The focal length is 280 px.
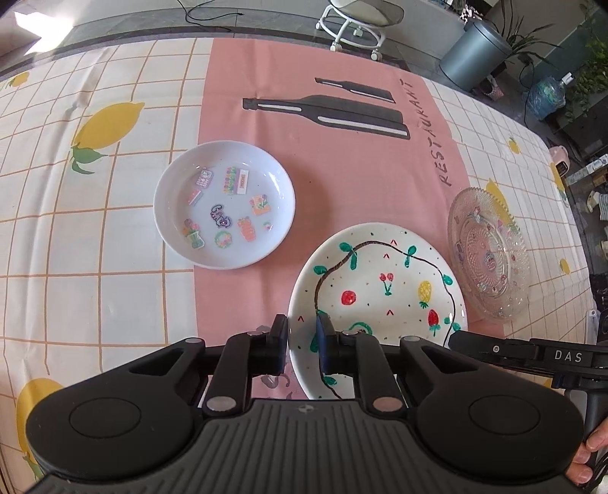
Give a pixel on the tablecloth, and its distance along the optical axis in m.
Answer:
(247, 304), 0.183 m

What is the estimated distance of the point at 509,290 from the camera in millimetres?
264

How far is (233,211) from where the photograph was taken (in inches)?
7.65

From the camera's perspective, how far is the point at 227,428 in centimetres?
5.0

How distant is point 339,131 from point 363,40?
1.171m

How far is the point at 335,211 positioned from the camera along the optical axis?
22.3 centimetres

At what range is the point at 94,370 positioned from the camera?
0.455 ft

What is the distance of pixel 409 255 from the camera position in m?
0.200

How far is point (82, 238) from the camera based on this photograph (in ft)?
0.522

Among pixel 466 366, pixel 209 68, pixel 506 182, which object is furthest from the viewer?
pixel 506 182

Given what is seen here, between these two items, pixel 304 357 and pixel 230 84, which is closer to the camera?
pixel 304 357

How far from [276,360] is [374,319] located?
0.346 feet

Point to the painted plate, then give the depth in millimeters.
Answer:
[380,304], 190 millimeters

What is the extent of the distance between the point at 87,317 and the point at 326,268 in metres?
0.167

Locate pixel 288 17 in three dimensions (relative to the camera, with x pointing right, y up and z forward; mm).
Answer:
(-75, 1060, 943)

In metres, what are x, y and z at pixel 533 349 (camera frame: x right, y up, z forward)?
(0.147, -0.061, 0.131)

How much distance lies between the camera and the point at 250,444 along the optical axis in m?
0.046

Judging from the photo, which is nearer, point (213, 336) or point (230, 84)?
point (213, 336)

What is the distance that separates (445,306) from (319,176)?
146 millimetres
